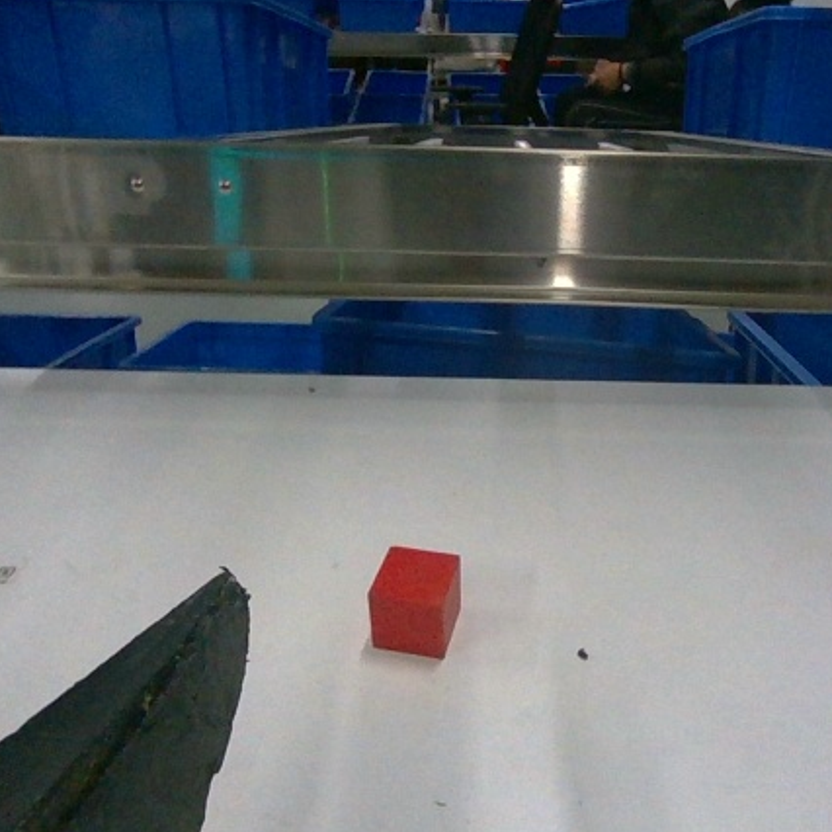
1. How far off are the gripper fingertips from the magnetic block seen at <416, 596>, in centimetres?
Roughly 25.8 cm
